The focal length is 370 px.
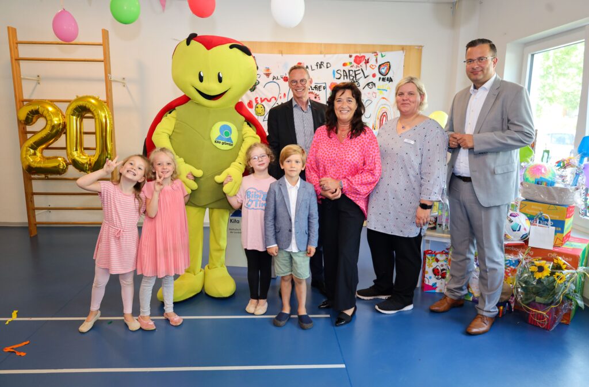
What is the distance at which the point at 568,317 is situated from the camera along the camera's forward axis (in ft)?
7.89

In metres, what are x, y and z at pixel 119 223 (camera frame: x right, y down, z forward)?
(-1.01, 0.18, 2.14)

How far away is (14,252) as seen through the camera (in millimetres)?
3625

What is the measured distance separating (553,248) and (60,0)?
212 inches

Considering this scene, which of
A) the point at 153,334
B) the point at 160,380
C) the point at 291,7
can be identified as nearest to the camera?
the point at 160,380

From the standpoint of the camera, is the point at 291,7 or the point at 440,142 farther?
the point at 291,7

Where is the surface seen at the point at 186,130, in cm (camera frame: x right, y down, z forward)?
(-75, -44, 257)

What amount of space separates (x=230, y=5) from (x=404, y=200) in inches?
131

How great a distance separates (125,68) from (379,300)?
12.6ft

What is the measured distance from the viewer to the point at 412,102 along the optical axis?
225 centimetres

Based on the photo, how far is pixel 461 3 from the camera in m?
4.25

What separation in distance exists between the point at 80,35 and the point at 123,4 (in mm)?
1540

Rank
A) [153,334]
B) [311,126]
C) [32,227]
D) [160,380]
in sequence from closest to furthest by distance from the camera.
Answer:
[160,380] < [153,334] < [311,126] < [32,227]

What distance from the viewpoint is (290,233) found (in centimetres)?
223

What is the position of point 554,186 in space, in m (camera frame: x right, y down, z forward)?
(1.77, -0.05, 2.51)

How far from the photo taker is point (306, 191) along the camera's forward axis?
223cm

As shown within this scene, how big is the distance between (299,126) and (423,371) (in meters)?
1.74

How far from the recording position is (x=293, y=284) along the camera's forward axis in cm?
296

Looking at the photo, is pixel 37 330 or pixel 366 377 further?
pixel 37 330

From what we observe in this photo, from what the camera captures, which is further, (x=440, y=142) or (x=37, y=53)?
(x=37, y=53)

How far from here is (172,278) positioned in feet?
7.73

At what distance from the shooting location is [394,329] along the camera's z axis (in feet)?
7.63

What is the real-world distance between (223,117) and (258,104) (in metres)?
2.01
